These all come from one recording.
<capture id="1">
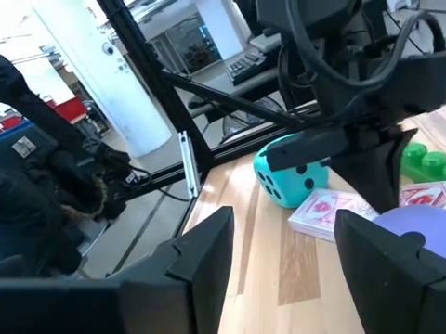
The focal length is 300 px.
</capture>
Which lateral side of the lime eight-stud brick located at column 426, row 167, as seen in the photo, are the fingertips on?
Left.
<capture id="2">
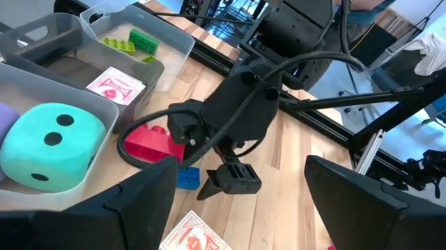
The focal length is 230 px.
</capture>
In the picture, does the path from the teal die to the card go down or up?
Up.
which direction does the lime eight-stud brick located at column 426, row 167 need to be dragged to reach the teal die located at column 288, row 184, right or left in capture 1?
Left.
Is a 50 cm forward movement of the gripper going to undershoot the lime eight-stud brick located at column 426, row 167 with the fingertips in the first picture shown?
No.
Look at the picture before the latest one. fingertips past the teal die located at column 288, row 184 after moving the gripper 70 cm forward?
Yes.
